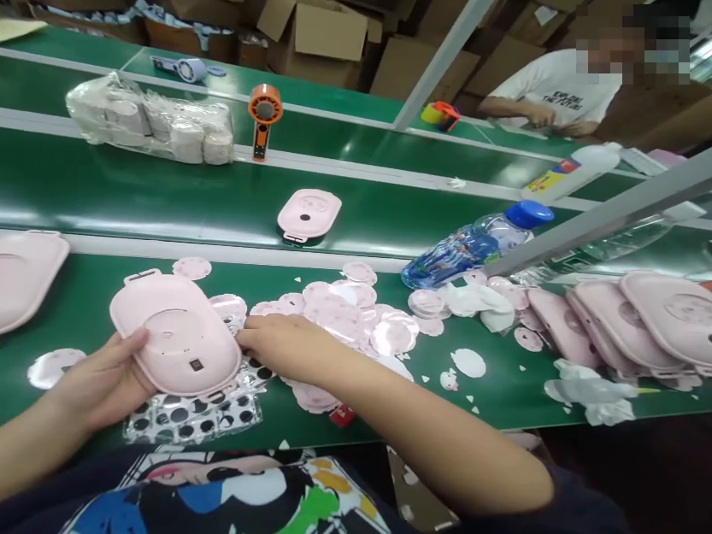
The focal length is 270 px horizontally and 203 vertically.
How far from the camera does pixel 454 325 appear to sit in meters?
0.46

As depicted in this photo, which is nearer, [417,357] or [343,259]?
[417,357]

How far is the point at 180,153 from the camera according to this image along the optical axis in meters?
0.46

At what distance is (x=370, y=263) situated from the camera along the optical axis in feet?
1.54

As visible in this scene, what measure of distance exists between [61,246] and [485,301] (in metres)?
0.61

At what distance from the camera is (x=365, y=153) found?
1.95 meters

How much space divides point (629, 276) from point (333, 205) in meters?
0.49

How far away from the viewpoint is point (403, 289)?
1.561 feet

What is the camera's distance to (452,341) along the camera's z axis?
439 mm

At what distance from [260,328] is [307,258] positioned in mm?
199

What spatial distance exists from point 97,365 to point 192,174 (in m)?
0.50

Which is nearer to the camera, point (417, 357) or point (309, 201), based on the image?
point (417, 357)

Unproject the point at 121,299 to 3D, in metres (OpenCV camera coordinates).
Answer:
(-0.249, 0.044, 0.240)

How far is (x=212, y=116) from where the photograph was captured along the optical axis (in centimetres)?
47.9

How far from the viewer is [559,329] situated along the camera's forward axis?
19.67 inches

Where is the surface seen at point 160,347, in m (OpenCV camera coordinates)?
(-0.194, 0.107, 0.227)

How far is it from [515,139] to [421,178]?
77.2 cm

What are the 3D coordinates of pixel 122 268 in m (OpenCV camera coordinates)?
(-0.312, 0.001, 0.306)

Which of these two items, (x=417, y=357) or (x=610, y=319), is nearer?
(x=417, y=357)

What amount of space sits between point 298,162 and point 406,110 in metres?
0.47

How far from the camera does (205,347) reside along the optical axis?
0.24 m
